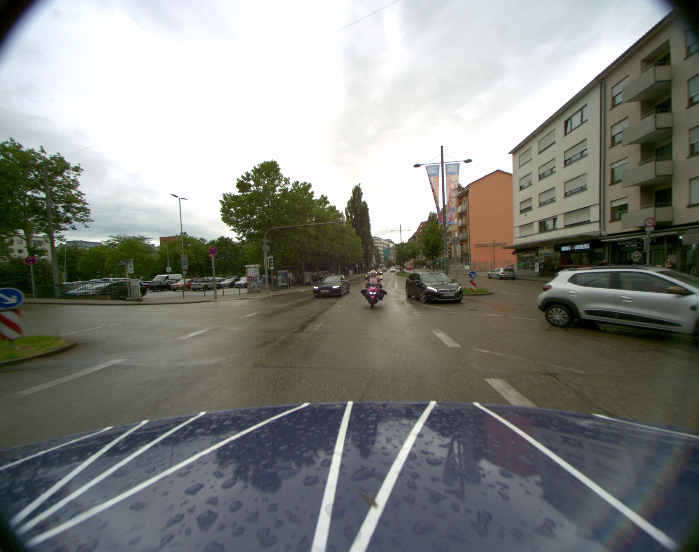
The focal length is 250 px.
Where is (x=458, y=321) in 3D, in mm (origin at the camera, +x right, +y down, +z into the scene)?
(3530, 1402, 8034)

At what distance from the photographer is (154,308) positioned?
13.9 metres

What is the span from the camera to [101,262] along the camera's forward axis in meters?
75.5

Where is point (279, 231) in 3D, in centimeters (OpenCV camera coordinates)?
(-709, -471, 2445)

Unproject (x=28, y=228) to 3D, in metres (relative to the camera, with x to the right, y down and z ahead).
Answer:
(-24.64, -3.83, 18.79)

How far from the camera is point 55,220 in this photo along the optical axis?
20562 millimetres

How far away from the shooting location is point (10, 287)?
1809cm

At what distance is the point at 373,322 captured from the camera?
857cm

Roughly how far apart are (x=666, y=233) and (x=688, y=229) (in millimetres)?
1013

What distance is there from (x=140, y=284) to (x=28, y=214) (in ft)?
36.9

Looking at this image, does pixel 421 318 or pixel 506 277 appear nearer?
pixel 421 318

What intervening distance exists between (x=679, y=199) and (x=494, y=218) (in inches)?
1373

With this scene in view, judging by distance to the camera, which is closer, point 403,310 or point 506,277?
point 403,310

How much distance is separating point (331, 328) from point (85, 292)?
64.6ft

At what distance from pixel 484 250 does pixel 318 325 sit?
162 ft

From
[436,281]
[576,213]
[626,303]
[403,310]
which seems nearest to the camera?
[626,303]

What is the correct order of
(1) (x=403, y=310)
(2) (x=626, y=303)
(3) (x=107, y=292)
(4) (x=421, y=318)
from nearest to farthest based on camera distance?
(2) (x=626, y=303)
(4) (x=421, y=318)
(1) (x=403, y=310)
(3) (x=107, y=292)

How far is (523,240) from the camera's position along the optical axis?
31145mm

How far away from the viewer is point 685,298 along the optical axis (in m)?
4.55

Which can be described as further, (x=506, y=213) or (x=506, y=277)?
(x=506, y=213)

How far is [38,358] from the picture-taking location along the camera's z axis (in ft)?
17.0

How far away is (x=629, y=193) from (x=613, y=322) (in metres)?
20.6

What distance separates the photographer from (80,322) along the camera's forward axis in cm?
980
